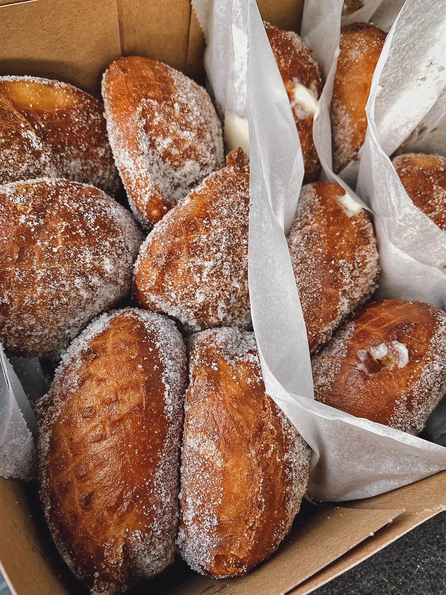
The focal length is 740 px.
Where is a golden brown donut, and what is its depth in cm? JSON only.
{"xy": [235, 459], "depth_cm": 27.8}
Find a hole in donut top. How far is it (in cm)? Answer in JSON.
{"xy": [383, 357], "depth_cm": 30.9}
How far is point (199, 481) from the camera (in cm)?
28.2
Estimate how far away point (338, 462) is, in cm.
29.8
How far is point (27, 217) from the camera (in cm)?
30.0
